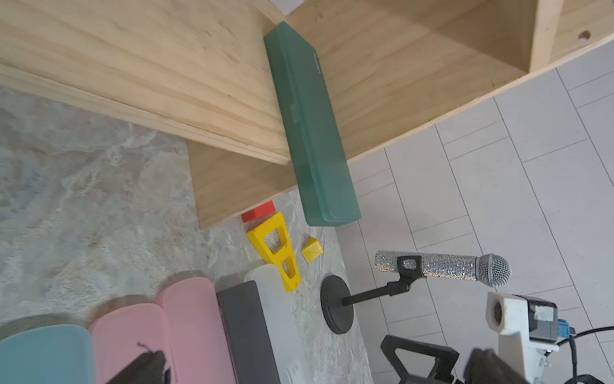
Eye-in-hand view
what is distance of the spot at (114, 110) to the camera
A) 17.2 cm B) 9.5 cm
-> A
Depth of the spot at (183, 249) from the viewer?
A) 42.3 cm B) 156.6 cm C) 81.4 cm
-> A
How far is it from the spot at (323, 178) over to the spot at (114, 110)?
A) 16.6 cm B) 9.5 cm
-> A
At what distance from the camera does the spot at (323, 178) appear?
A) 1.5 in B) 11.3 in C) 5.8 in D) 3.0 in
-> B
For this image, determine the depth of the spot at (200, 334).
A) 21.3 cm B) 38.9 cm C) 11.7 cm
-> B
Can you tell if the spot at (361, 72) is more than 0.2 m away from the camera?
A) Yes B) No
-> A
